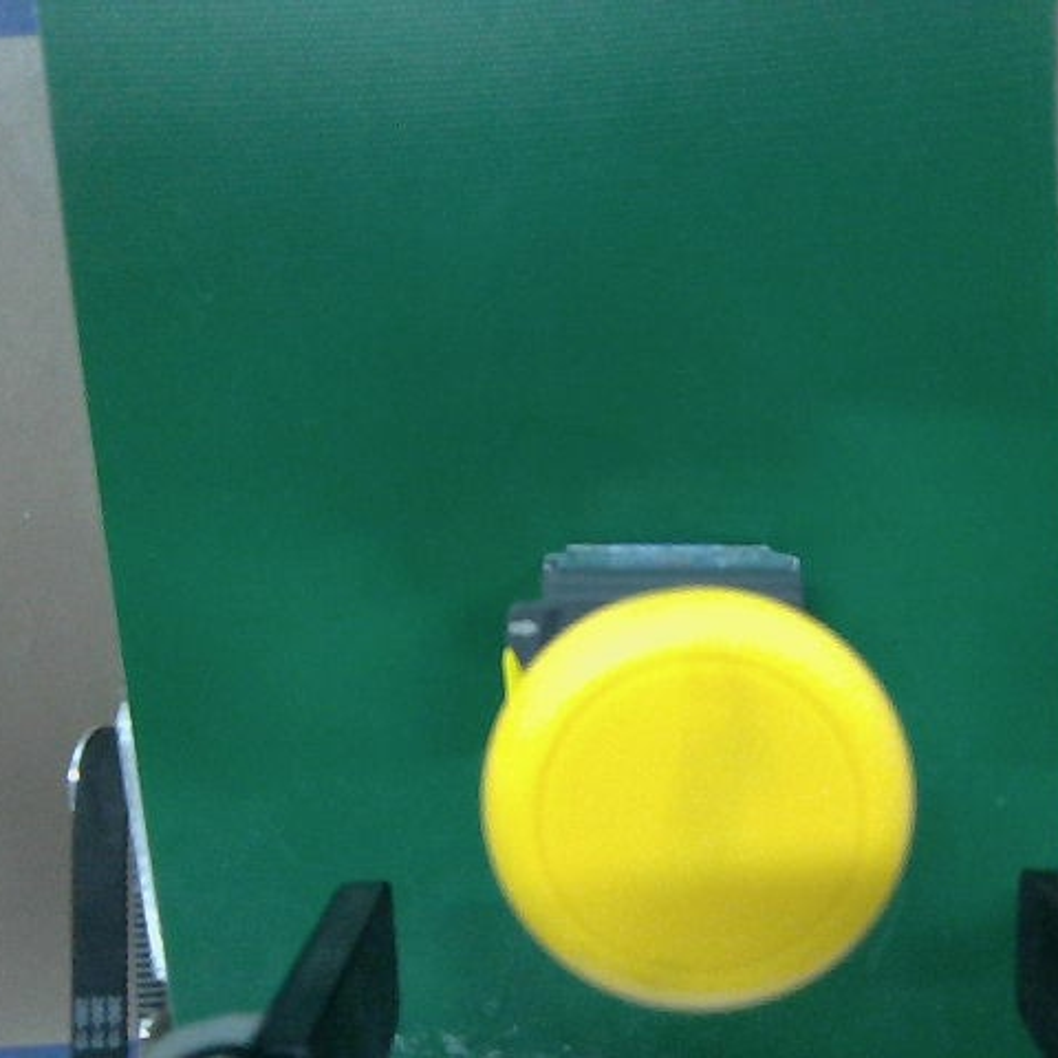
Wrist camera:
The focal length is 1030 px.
<question>What depth does the camera see the yellow button at (697, 796) at? [metres] Round it.</question>
<answer>0.14 m</answer>
<question>Measure the width of the yellow button at (697, 796) from the image. [metres] Round it.</question>
<answer>0.06 m</answer>
